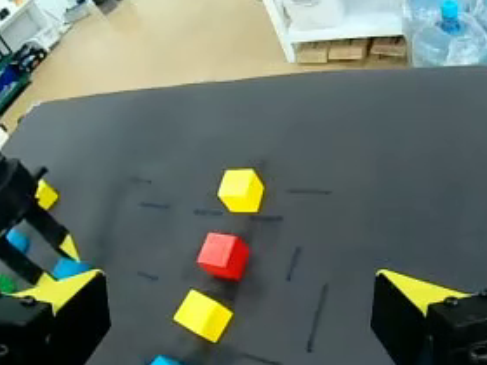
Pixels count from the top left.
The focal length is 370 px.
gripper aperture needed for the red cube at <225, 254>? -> 1.5 inches
